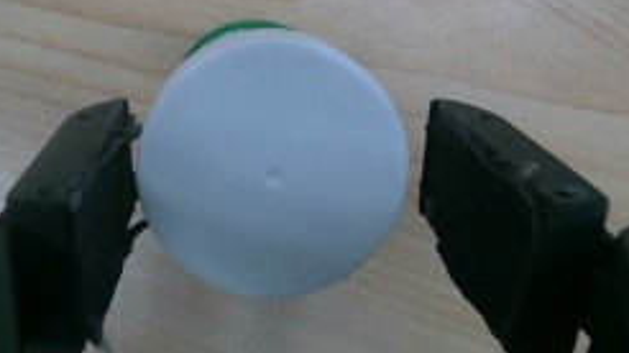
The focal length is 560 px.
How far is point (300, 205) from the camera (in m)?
0.082
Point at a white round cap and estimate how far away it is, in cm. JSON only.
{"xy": [274, 152], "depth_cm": 8.0}
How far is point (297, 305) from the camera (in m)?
0.146
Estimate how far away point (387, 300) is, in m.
0.146
